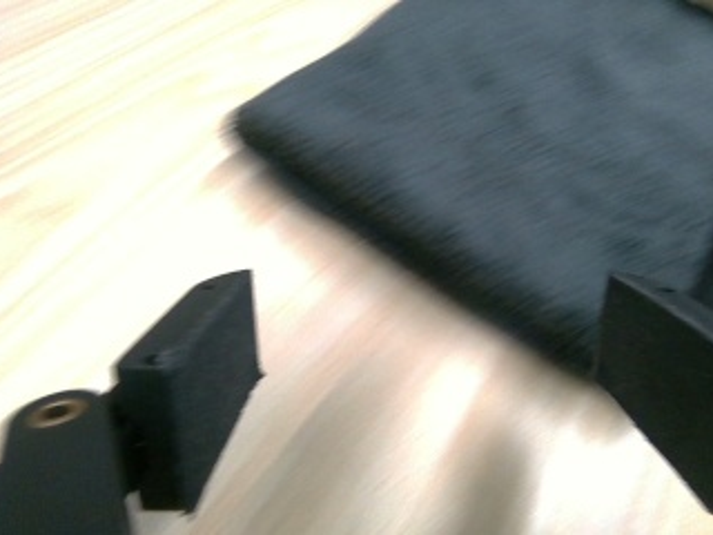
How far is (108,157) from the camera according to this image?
0.170 metres

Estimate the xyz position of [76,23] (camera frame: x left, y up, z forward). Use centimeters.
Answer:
(11.8, 10.4, 21.1)

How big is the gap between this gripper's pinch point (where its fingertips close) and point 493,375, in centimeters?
3.6

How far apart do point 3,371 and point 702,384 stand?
0.155m

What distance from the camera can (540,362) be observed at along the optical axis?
0.133 meters

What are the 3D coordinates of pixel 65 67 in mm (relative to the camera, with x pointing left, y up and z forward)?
(113, 78, 195)

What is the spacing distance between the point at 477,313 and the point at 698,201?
0.092m

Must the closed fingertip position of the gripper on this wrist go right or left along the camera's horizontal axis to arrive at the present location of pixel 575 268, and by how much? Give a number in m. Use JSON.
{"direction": "right", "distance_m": 0.049}

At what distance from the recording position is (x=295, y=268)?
149 mm

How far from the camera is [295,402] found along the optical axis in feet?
0.415

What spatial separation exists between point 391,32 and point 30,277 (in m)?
0.153

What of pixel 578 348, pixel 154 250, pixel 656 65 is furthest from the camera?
pixel 656 65

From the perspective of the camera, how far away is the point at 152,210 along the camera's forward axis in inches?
6.25

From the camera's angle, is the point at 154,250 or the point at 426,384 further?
the point at 154,250

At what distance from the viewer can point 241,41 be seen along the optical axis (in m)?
0.210

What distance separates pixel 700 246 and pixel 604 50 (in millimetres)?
100

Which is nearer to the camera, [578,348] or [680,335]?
[680,335]

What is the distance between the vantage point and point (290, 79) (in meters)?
0.177

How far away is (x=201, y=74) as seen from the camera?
0.197 meters

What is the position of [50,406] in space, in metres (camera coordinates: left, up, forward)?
(0.040, -0.018, 0.065)

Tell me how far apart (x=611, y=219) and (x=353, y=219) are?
0.085 m

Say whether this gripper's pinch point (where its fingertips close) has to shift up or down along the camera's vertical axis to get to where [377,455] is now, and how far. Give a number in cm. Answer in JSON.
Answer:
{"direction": "down", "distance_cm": 3.9}

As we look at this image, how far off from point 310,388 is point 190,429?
0.197ft

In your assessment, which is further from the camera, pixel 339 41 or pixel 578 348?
pixel 339 41

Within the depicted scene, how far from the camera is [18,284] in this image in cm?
14.3

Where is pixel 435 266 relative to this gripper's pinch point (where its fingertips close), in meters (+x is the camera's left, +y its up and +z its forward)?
(-0.007, 0.008, 0.032)

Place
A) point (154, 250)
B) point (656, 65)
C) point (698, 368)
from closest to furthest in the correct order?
1. point (698, 368)
2. point (154, 250)
3. point (656, 65)
